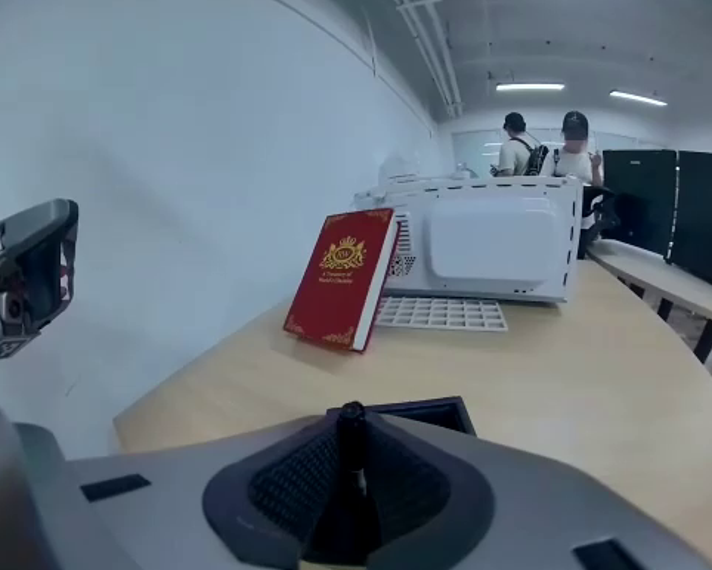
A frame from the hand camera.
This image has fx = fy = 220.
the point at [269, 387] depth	323 millimeters
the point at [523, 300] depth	411 millimeters
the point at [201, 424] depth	256 millimeters
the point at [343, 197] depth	1242 millimeters
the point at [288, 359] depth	389 millimeters
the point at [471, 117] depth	4081 millimeters
